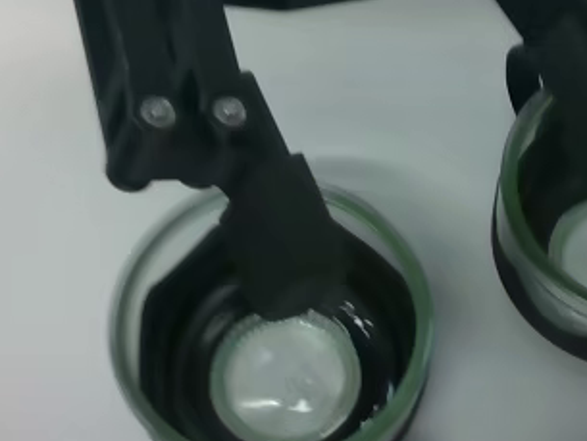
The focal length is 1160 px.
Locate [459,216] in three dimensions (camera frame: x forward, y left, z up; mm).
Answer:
(325, -46, 1)

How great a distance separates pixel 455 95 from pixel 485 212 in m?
0.040

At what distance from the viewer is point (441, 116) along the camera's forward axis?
340 millimetres

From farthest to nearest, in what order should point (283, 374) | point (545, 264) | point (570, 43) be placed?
point (283, 374), point (545, 264), point (570, 43)

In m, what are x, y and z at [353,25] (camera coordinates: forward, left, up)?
(0.357, -0.018, 0.060)

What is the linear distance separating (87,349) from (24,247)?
0.037 m

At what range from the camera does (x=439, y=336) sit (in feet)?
1.016

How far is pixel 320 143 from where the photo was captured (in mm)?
339

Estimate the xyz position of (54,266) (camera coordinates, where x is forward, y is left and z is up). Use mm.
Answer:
(327, 66, -13)

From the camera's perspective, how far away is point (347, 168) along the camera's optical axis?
335 millimetres

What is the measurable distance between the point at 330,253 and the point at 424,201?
16.4cm

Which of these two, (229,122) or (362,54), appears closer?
(229,122)

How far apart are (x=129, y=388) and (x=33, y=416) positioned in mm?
57

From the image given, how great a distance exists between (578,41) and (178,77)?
77 mm

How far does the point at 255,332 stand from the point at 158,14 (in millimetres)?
154

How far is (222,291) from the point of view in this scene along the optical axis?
11.85 inches

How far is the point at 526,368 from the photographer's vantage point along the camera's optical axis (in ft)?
0.997

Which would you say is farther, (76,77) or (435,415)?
(76,77)

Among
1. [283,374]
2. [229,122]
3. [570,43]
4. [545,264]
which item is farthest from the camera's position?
[283,374]

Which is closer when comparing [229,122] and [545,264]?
[229,122]

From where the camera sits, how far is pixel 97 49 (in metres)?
0.179

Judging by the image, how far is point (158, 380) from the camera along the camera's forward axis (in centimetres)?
27.9

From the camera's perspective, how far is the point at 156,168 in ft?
0.554
